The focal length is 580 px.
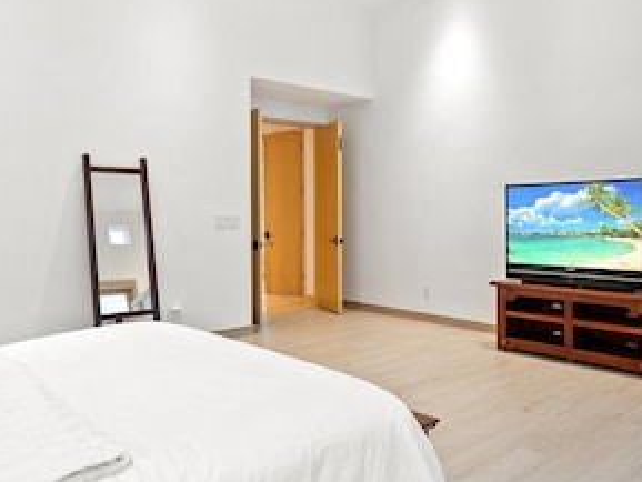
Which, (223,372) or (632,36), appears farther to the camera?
(632,36)

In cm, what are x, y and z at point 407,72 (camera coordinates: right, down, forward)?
(96, -181, 607)

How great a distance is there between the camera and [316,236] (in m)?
7.22

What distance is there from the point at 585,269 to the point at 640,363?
0.76 meters

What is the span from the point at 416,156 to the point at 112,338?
414 centimetres

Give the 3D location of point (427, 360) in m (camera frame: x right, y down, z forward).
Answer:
(0.84, 0.90, 4.42)

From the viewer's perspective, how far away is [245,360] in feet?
7.11

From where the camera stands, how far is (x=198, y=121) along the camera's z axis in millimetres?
5164

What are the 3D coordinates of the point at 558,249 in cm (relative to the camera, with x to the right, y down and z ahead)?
(187, 6, 436)

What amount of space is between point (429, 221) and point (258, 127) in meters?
1.96

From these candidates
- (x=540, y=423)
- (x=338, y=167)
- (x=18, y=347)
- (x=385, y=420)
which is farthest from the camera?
(x=338, y=167)

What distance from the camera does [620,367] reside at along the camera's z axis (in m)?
3.90

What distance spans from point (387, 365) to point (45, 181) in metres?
2.83

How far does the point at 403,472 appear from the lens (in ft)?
5.18

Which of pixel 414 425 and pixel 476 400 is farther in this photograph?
pixel 476 400

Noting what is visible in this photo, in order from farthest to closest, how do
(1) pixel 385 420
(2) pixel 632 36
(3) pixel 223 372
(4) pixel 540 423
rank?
(2) pixel 632 36
(4) pixel 540 423
(3) pixel 223 372
(1) pixel 385 420

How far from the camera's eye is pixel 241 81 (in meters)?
5.40

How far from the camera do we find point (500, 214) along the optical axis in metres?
5.24

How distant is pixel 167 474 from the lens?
51.3 inches

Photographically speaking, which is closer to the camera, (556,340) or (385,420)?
(385,420)

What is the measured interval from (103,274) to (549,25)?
4165 mm

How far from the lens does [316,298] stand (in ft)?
23.5

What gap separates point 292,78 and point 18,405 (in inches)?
180
